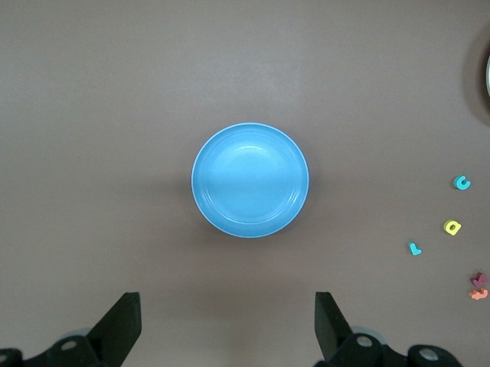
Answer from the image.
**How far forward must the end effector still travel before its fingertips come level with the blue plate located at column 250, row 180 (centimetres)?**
Approx. 36.1 centimeters.

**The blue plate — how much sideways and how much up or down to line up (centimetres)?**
About 1.5 centimeters right and 4.3 centimeters up.

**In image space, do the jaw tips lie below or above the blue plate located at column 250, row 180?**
The jaw tips appear below the blue plate located at column 250, row 180 in the camera image.

